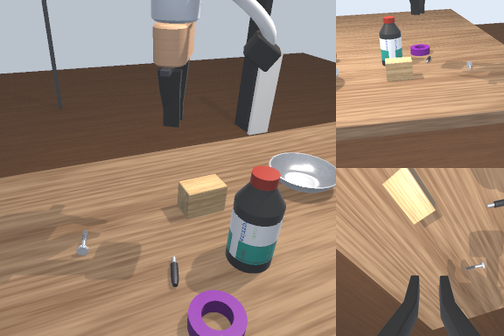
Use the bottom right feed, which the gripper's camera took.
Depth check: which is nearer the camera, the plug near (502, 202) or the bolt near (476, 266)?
the plug
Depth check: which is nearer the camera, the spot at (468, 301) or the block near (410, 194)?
the block near (410, 194)
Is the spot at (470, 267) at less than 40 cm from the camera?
yes
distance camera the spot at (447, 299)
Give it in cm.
8.7 cm
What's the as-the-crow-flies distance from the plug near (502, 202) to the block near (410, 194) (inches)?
5.3 in
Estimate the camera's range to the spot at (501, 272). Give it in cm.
28.3 cm
